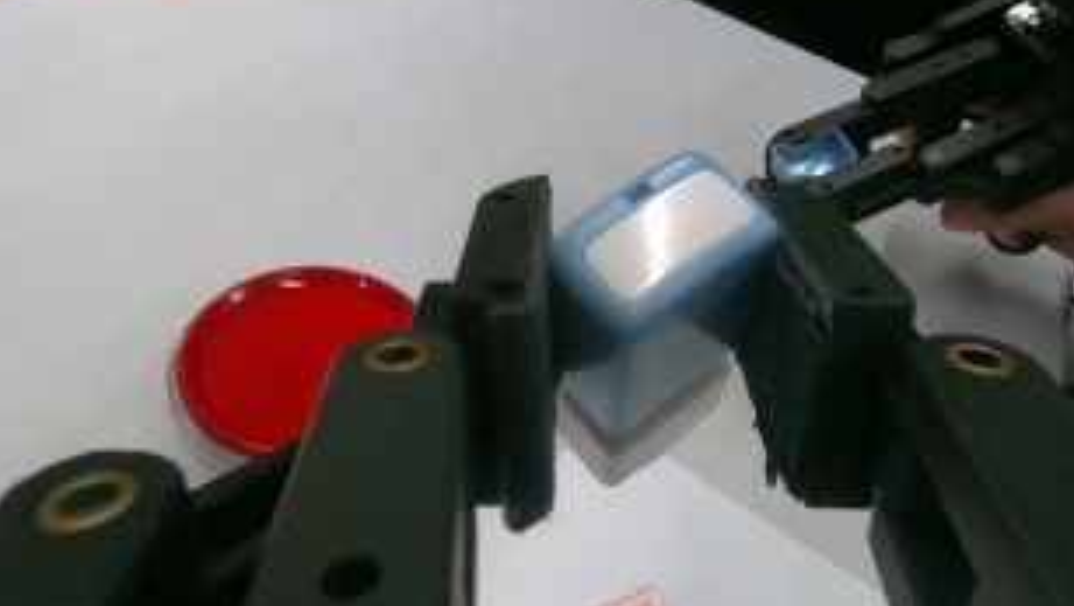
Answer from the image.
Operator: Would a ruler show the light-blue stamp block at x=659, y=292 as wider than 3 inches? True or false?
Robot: False.
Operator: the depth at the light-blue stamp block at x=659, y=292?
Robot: It's roughly 3.5 inches from the lens.
